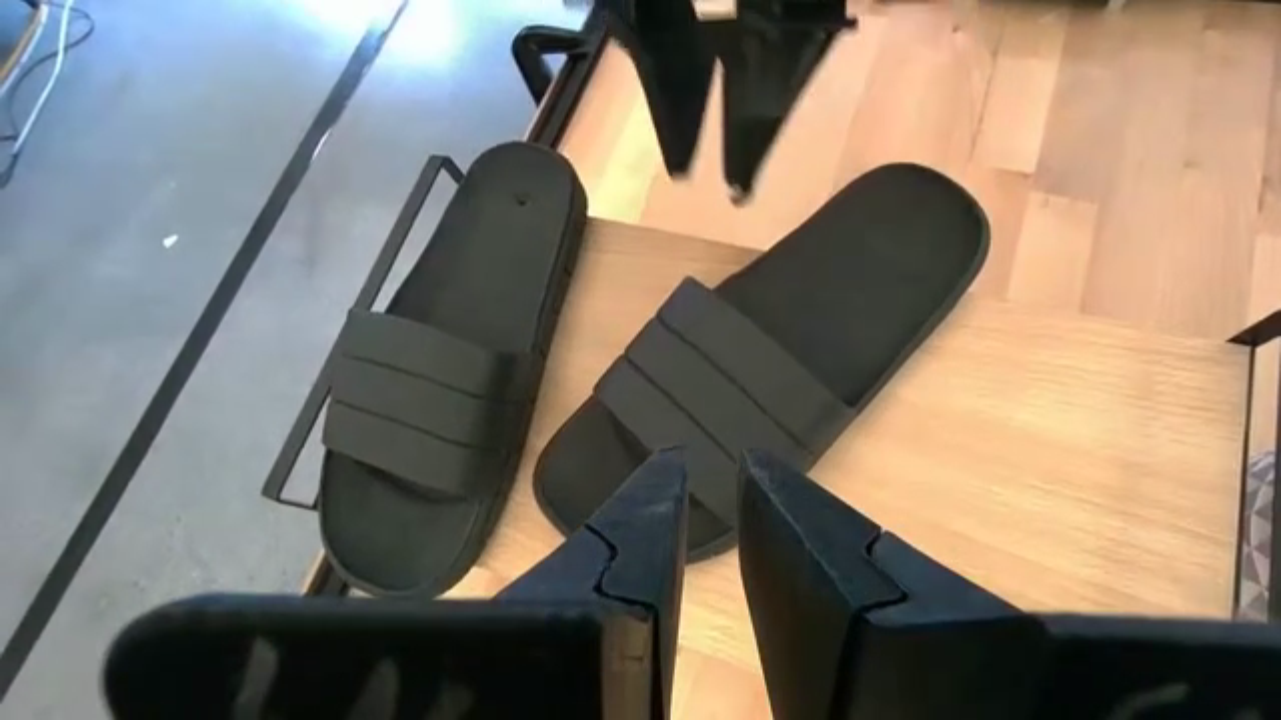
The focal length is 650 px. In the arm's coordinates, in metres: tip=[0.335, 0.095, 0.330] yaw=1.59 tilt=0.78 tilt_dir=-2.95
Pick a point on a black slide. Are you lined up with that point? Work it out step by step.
Black slide: at (767, 353)
Where the gripper would land if it went straight down: (748, 588)
Gap right in the picture ≈ 0.016 m
Gap up in the picture ≈ 0.088 m
Picture right, in the arm's axes = (cos(yaw), sin(yaw)) = (cos(1.59), sin(1.59)) = (-0.019, 1.000)
Picture up, in the arm's axes = (-sin(yaw), cos(yaw)) = (-1.000, -0.019)
Move = gap right × picture right + gap up × picture up = 0.016 × (-0.019, 1.000) + 0.088 × (-1.000, -0.019) = (-0.088, 0.014) m
Goal = tip + move = (0.335, 0.095) + (-0.088, 0.014) = (0.247, 0.109) m
Distance to move = √((-0.088)² + 0.014²) = 0.089 m
Lined up (within 0.02 m)? 0.089 ≥ 0.02, so no
